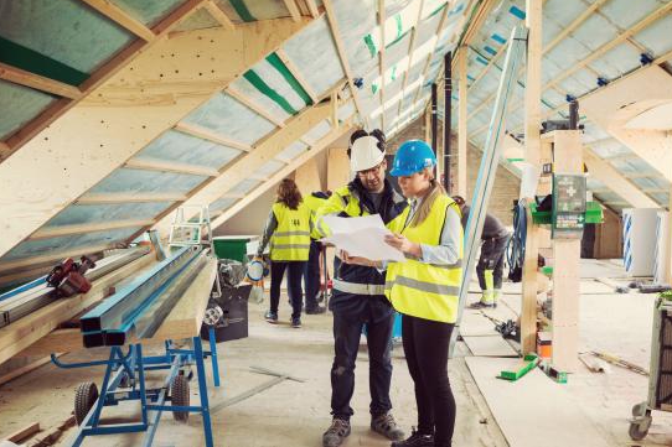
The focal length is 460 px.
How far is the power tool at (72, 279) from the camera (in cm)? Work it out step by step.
Edge pixels: (46, 282), (90, 282)
Actual size parallel to the image plane ≈ 22.4 cm
Size in pixels = 90 − 46 = 44 px
Depth = focal length × actual size / size in pixels = 460 × 22.4 / 44 = 234.2 cm
